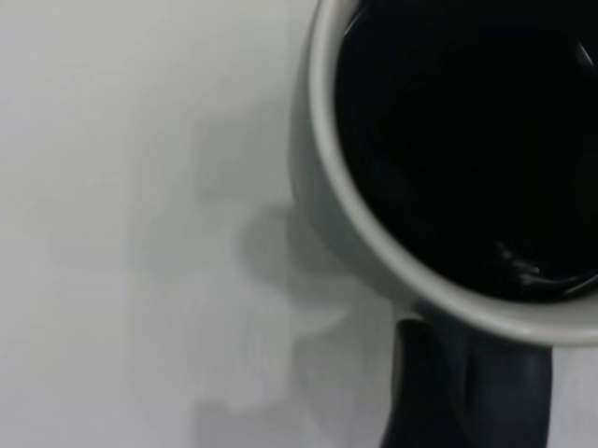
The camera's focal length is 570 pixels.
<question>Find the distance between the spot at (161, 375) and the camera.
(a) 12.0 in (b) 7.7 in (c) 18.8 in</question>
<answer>(b) 7.7 in</answer>
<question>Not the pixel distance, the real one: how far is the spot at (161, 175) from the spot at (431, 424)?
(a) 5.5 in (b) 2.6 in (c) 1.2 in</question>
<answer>(a) 5.5 in</answer>
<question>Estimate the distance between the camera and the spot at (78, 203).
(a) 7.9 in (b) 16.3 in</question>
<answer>(a) 7.9 in</answer>
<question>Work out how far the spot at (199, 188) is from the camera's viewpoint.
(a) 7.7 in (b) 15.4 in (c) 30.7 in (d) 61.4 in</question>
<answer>(a) 7.7 in</answer>
